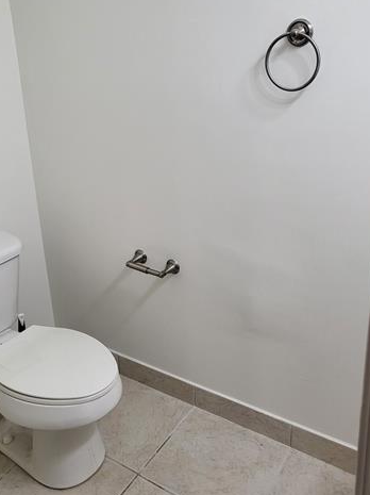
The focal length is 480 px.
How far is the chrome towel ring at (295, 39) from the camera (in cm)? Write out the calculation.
Endpoints: (296, 18), (296, 93)
Real span: about 20.5 cm
Apparent span = 93 - 18 = 75 px
Distance = focal length * real span / apparent span = 480 * 20.5 / 75 = 131.2 cm
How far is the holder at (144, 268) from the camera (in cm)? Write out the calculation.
Endpoints: (131, 257), (179, 272)
Real span: about 19.4 cm
Apparent span = sqrt((179 - 131)^2 + (272 - 257)^2) = 50 px
Distance = focal length * real span / apparent span = 480 * 19.4 / 50 = 186.2 cm
